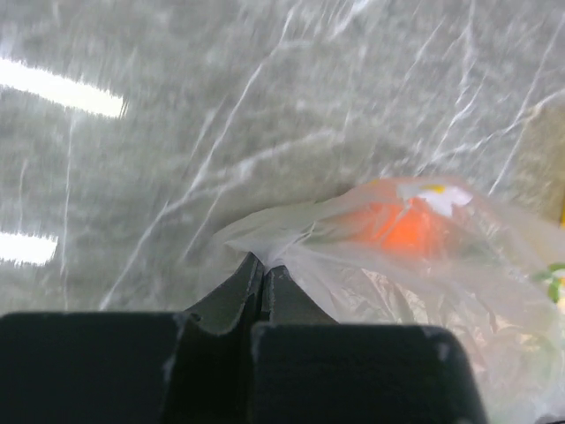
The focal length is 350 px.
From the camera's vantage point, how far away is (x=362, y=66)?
288mm

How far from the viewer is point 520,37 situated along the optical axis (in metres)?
0.375

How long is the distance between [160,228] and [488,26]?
0.374m

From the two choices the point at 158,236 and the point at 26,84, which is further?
the point at 158,236

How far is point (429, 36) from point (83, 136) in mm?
302

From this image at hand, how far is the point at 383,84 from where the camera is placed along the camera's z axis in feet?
0.987

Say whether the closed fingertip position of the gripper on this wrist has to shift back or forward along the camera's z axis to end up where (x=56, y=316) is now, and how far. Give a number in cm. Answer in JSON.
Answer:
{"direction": "back", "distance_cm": 11.5}

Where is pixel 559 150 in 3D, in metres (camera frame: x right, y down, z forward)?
(0.364, -0.083, 0.447)

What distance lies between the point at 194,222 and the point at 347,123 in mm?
150

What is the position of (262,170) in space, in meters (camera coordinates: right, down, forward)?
(-0.014, -0.033, 0.262)

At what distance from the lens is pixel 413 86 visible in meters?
0.317

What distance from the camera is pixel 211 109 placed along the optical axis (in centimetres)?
23.8

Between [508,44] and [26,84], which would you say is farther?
[508,44]

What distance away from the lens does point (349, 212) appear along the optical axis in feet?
0.992

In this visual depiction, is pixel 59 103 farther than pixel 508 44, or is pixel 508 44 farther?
pixel 508 44

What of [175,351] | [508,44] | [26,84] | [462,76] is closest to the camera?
[175,351]

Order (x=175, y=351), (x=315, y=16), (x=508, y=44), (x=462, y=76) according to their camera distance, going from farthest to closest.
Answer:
(x=508, y=44) > (x=462, y=76) > (x=315, y=16) > (x=175, y=351)

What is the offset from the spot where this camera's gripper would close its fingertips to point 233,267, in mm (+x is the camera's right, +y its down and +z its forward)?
(-31, 23, 115)

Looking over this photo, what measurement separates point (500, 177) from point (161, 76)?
381 mm

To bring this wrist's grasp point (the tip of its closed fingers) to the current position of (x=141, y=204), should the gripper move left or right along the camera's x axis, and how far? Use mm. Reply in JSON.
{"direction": "left", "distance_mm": 86}

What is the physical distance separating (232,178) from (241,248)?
0.053 meters

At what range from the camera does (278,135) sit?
26.4cm

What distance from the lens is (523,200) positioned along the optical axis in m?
0.427

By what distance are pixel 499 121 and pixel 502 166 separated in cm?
5.2

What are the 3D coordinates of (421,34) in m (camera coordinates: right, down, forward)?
(0.128, -0.163, 0.311)

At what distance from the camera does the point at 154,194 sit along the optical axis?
0.754 feet

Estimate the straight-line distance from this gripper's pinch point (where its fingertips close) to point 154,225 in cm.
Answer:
11.6
